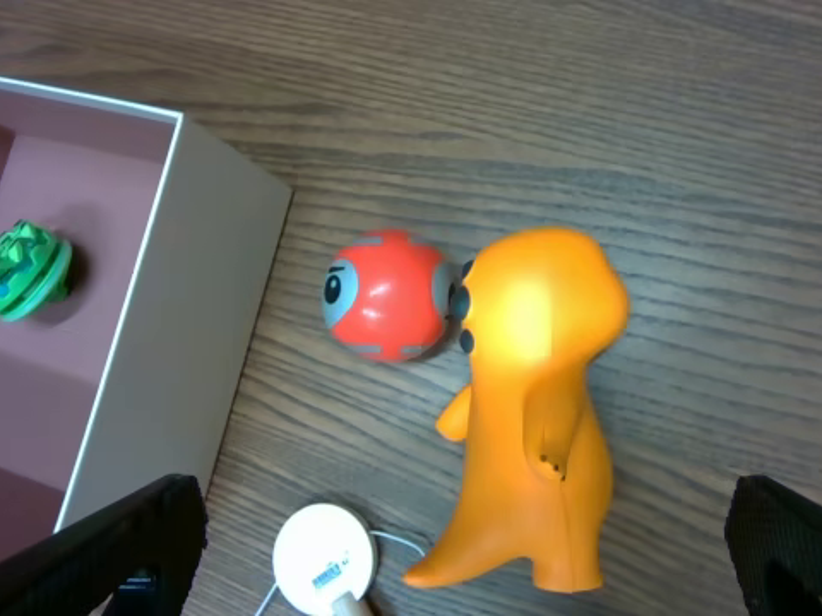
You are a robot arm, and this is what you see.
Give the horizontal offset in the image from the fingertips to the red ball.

left by 1.1 inches

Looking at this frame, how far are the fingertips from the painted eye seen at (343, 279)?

roughly 5.8 inches

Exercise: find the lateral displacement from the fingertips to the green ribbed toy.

left by 8.7 inches

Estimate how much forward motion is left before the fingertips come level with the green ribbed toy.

roughly 7.2 inches

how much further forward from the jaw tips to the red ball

roughly 5.4 inches

